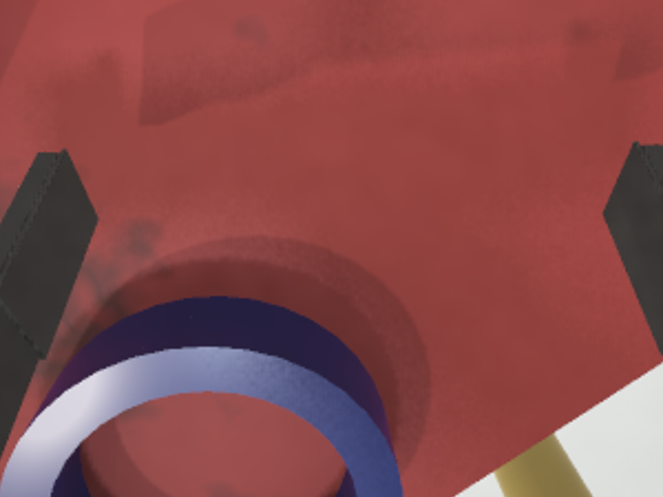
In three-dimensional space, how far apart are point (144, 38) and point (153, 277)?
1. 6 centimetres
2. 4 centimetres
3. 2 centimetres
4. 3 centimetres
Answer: 1
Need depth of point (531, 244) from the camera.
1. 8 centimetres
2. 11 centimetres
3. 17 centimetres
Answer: 3
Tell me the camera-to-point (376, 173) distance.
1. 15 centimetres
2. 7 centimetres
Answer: 1
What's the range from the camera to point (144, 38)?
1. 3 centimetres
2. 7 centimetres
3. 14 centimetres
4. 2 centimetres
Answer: 3
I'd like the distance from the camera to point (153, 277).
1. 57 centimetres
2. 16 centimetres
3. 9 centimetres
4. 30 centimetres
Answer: 2
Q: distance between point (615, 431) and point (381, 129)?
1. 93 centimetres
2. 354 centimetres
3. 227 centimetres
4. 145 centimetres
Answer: 4
